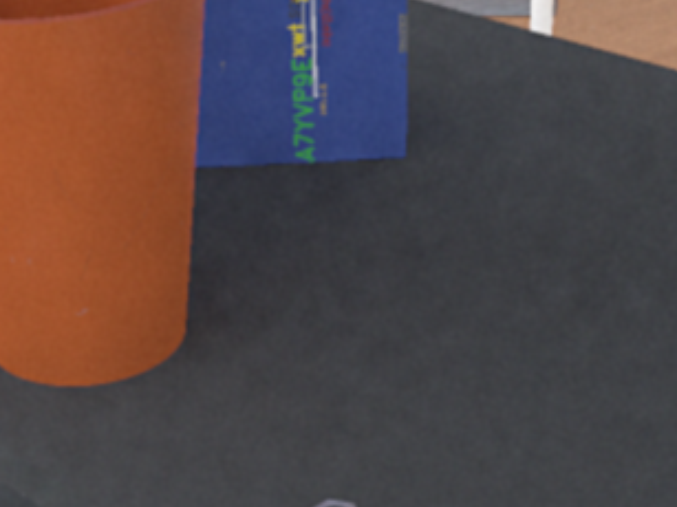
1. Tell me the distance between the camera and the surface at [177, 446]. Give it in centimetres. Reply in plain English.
38.5 centimetres or so.
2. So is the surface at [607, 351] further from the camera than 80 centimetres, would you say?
Nope
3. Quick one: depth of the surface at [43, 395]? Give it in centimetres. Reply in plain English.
I'd say 40.4 centimetres.
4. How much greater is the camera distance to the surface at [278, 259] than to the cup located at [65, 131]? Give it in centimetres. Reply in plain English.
My estimate is 9.7 centimetres.
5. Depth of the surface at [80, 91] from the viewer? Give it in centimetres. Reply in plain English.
36.2 centimetres, roughly.
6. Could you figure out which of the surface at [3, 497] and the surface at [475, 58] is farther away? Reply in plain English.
The surface at [3, 497].
